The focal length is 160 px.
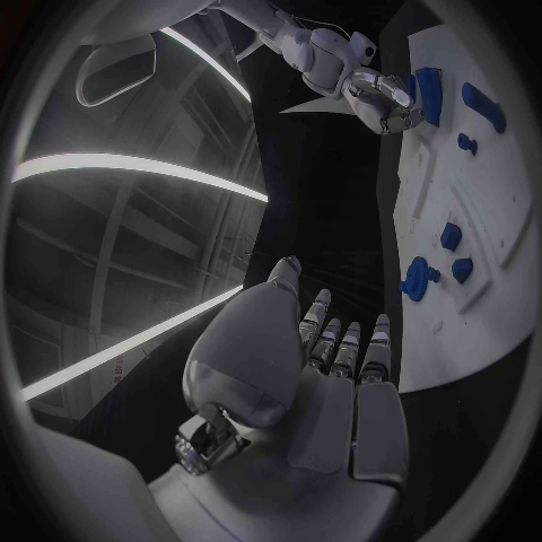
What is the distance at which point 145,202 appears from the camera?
1.56 m

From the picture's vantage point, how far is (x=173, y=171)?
4.033ft

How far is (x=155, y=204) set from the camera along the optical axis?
1.69 meters

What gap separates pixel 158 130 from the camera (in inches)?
59.64

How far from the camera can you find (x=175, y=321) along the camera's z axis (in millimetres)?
1486

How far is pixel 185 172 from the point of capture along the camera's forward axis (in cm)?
135.5

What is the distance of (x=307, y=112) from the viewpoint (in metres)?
0.92
